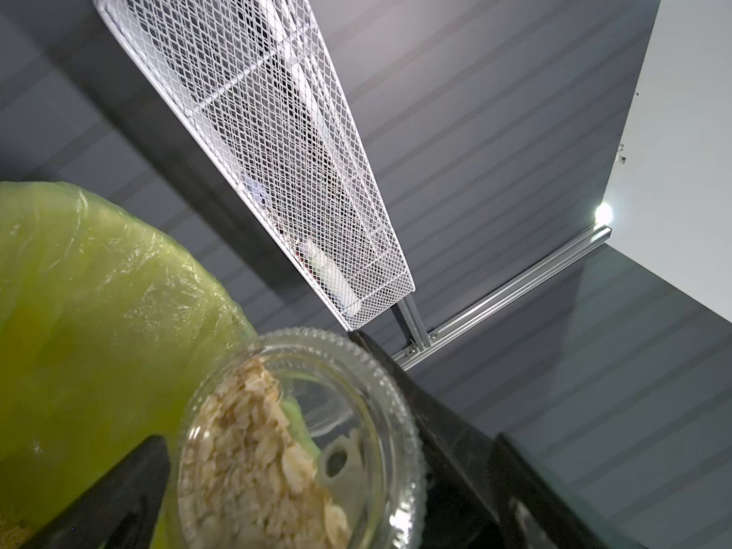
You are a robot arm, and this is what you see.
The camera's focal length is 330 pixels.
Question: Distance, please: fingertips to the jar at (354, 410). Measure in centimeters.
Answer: 1.5 centimeters

